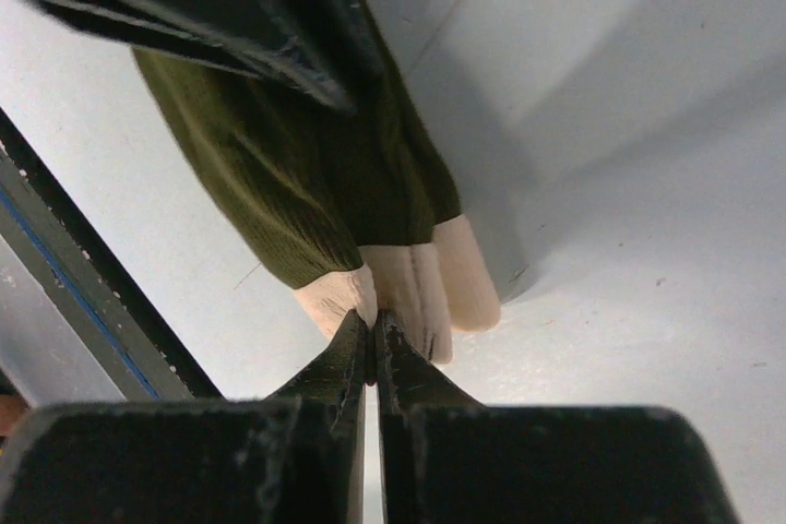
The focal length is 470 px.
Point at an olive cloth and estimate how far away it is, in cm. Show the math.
Position in the image: (330, 186)
Edges: (240, 232), (427, 136)
Span in pixels = sqrt((427 - 240)**2 + (232 - 136)**2) = 210 px
Real span ~ 6.9 cm
Distance from the camera = focal length * real span / span in pixels = 470 * 6.9 / 210 = 15.4 cm
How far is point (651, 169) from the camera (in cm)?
11.3
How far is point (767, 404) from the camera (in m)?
0.121
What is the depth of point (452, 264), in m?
0.144
